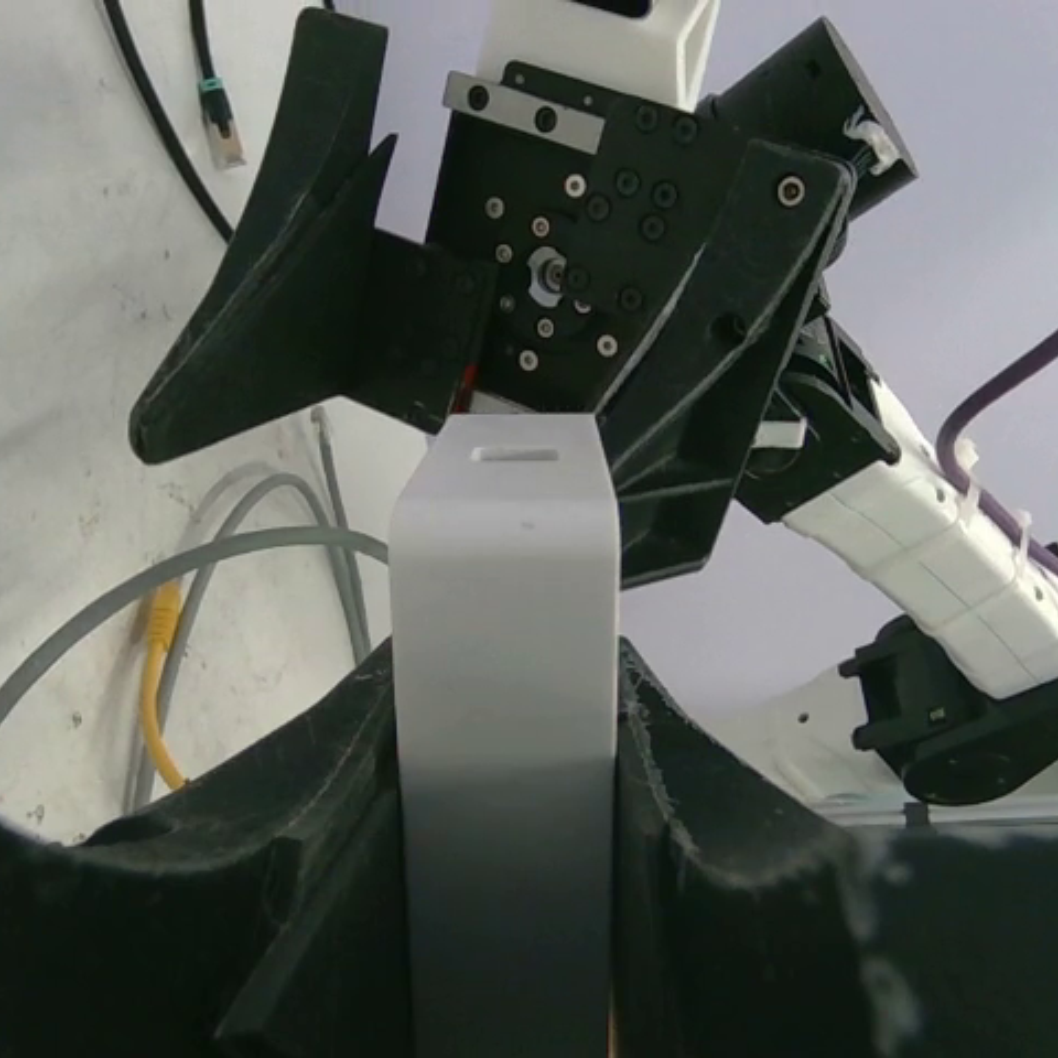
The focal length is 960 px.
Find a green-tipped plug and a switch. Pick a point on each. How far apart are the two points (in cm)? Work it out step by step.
Green-tipped plug: at (217, 98), depth ~ 48.8 cm
Switch: at (503, 662), depth ~ 9.4 cm
Difference across the image ~ 29.2 cm
Depth difference = 48.8 - 9.4 = 39.4 cm
Distance = sqrt(difference across the image**2 + depth difference**2) = sqrt(29.2**2 + 39.4**2) = 49.0 cm
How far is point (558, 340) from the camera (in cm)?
25.7
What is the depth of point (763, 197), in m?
0.206
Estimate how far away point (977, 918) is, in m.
0.032
